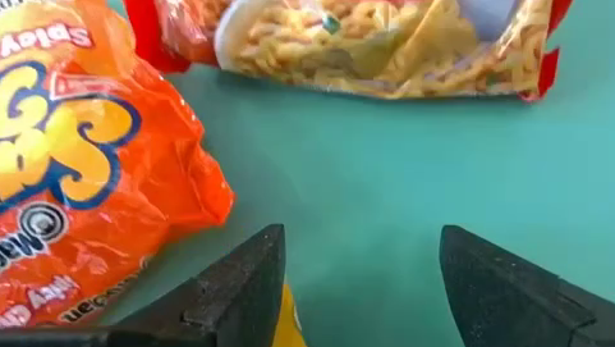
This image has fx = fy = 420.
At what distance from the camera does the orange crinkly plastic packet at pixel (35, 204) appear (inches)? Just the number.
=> 4.1
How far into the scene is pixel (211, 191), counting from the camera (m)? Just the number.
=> 0.115
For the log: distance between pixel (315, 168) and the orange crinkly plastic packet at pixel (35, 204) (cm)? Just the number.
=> 7.6
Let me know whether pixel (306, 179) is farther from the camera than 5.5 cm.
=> Yes
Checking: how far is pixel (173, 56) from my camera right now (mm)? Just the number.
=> 133
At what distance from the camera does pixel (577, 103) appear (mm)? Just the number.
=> 124
